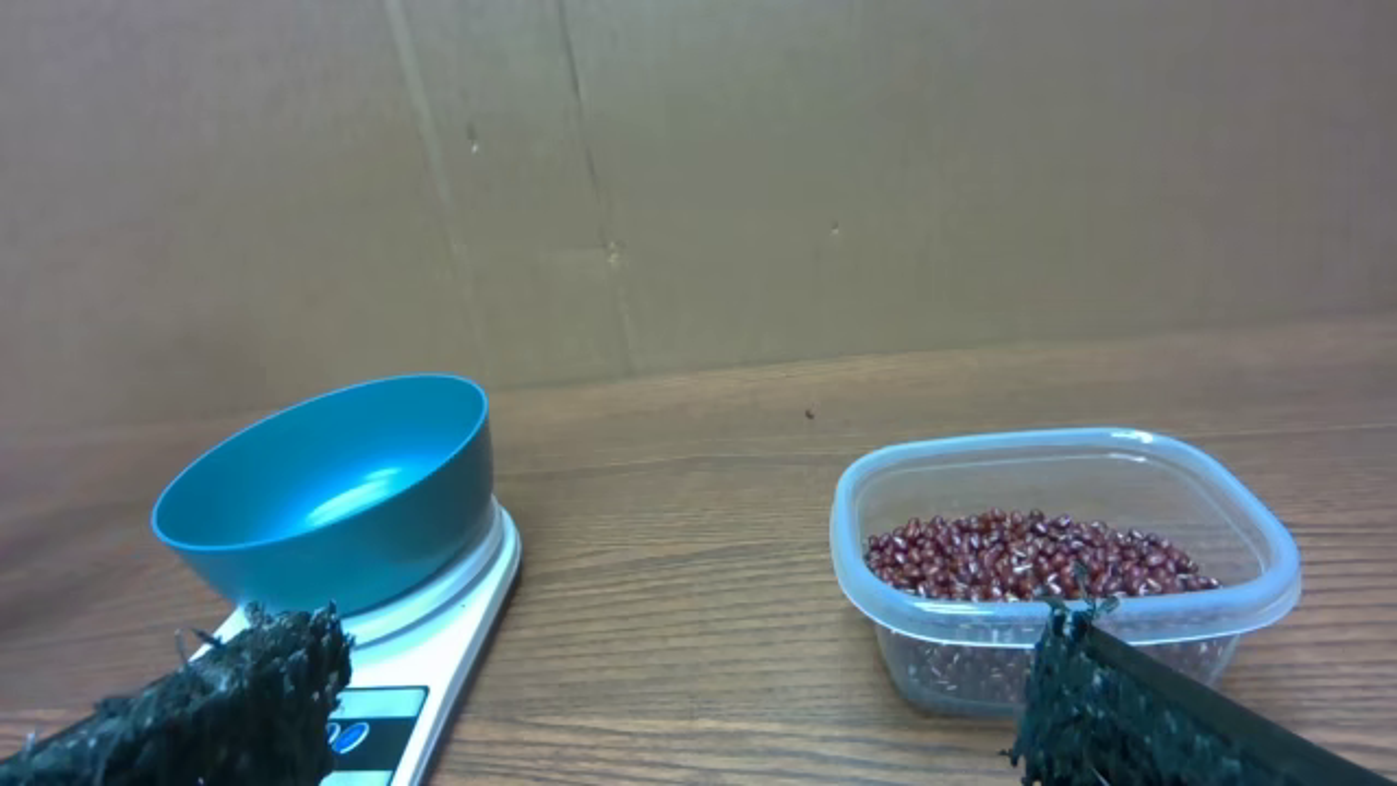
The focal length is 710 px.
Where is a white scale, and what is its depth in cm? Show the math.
Pixel: (420, 634)
Edge pixels: (350, 615), (470, 672)
Size in pixels = √((470 - 350)² + (672 - 615)²) = 133 px
Physical size ≈ 6.5 cm
Depth = focal length × physical size / size in pixels = 710 × 6.5 / 133 = 34.7 cm
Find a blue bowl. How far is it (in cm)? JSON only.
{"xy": [302, 492], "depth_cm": 42.5}
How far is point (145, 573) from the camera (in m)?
0.483
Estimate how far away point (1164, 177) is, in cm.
53.1
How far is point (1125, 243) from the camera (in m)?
0.554
